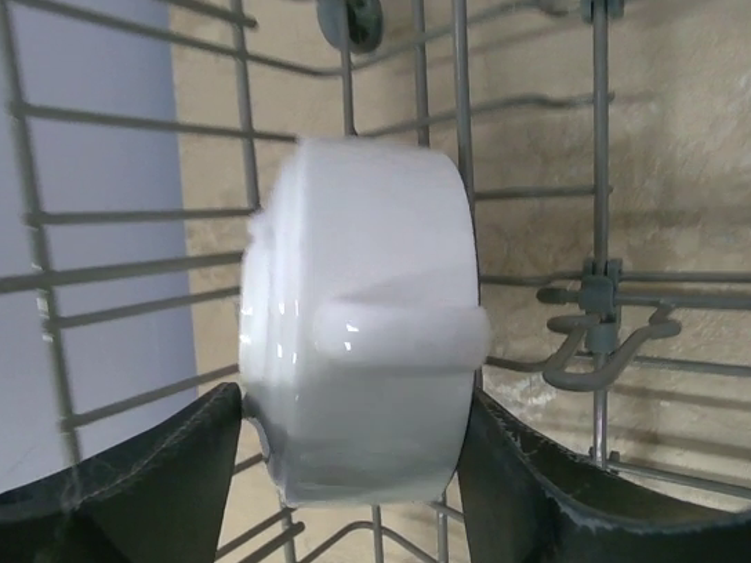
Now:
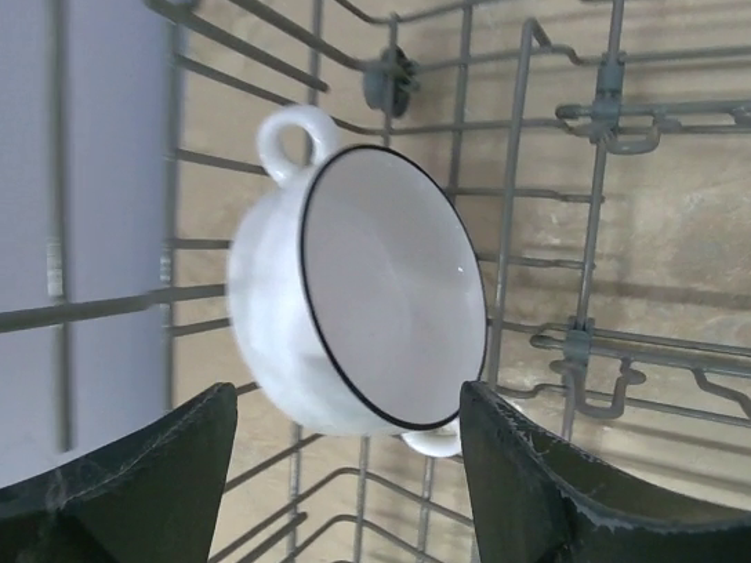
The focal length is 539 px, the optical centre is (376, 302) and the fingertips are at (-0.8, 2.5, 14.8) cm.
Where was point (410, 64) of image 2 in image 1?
out of view
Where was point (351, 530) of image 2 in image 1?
[370, 539]
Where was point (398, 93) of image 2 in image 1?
[354, 18]
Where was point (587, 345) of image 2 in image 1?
[610, 294]
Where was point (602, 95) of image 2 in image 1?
out of view
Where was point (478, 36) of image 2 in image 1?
out of view
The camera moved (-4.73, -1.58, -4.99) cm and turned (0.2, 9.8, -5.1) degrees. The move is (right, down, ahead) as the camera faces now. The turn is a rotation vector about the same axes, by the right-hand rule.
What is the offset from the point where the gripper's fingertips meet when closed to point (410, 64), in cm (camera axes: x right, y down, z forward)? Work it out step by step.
In image 1: out of view, so can't triangulate
Estimated depth: about 27.1 cm
Right of the camera = (x - centre x) * depth / focal length = (410 - 376) * 27.1 / 539 = 1.7 cm
Down from the camera = (y - centre y) * depth / focal length = (64 - 302) * 27.1 / 539 = -12.0 cm
Offset = (right, down, depth) - fingertips = (1.7, -12.0, 27.1) - (-0.8, 2.5, 14.8) = (2.5, -14.5, 12.3) cm
Between the fingers? no
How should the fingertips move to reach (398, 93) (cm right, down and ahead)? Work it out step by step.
In image 1: (354, 18)
Lens distortion: small
With the camera's turn undone = (354, 18) rotated by (-0.2, -9.8, 5.1) degrees = (286, 10)
Disparity in x = 286 - 398 = -112 px
Pixels from centre = 286 - 376 = -90 px
Depth = (focal length * move right - pixels from centre * move ahead) / disparity = (539 * (-4.73) - (-90) * (-4.99)) / (-112) = (-2549.47 - 449.1) / (-112) = -2998.57 / (-112) = 26.8 cm
Right of the camera = (x - centre x) * depth / focal length = (398 - 376) * 26.8 / 539 = 1.1 cm
Down from the camera = (y - centre y) * depth / focal length = (93 - 302) * 26.8 / 539 = -10.4 cm
Offset = (right, down, depth) - fingertips = (1.1, -10.4, 26.8) - (-0.8, 2.5, 14.8) = (1.9, -12.9, 12.0) cm
Between the fingers? no
